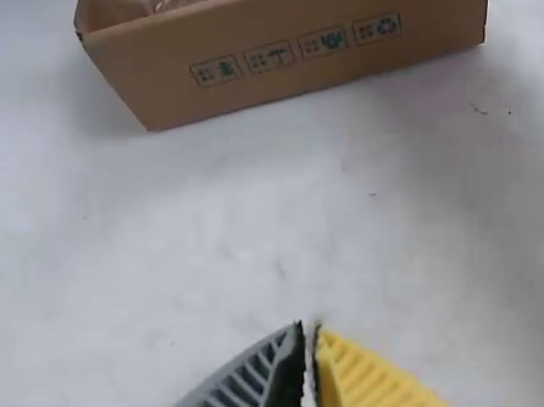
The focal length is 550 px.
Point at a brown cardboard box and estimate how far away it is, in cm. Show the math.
Pixel: (294, 42)
Edge pixels: (77, 35), (484, 35)
Size in pixels = 484 - 77 = 407 px
Actual size: about 18.4 cm
Distance = focal length * actual size / size in pixels = 550 * 18.4 / 407 = 24.9 cm
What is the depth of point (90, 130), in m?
0.296
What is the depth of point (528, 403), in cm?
17.4
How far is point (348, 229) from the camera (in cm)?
22.7
